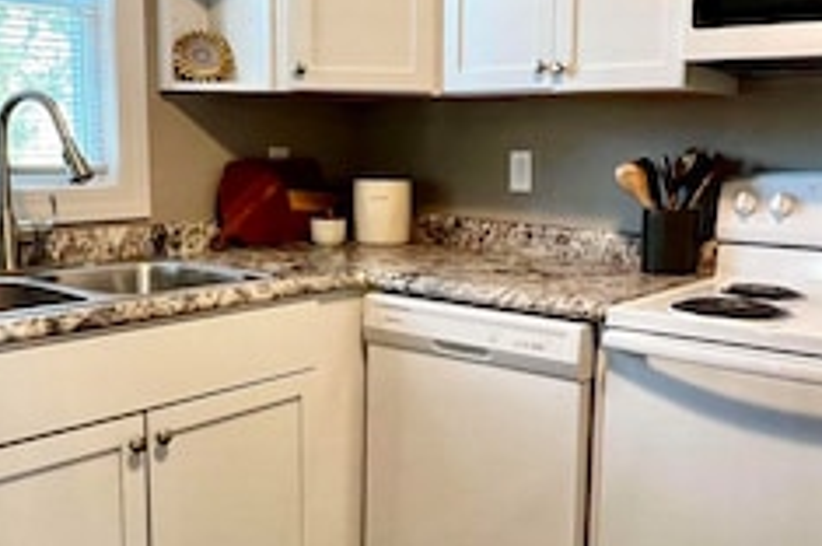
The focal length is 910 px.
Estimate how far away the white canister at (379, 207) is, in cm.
272.1
